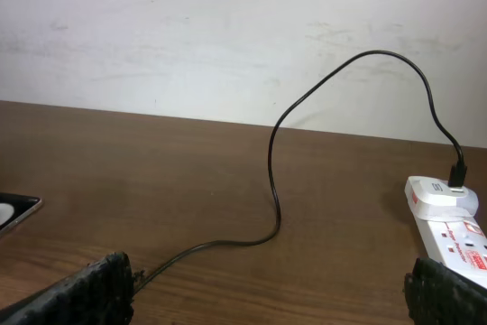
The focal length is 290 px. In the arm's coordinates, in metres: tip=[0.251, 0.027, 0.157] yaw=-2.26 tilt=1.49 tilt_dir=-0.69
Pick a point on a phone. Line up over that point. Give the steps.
Phone: pixel (10, 207)
Going straight down, the gripper lands: below the image
Error right in the image ≈ -0.326 m
Error up in the image ≈ 0.219 m
Image right, in the arm's axes = (cos(yaw), sin(yaw)) = (cos(-2.26), sin(-2.26)) = (-0.636, -0.772)
Image up, in the arm's axes = (-sin(yaw), cos(yaw)) = (0.772, -0.636)
Move = error right × image right + error up × image up = -0.326 × (-0.636, -0.772) + 0.219 × (0.772, -0.636) = (0.376, 0.112) m
Target = tip + move = (0.251, 0.027) + (0.376, 0.112) = (0.627, 0.139) m
Length of the move = √(0.376² + 0.112²) = 0.392 m
Already lined up (within 0.02 m)? 0.392 ≥ 0.02, so no
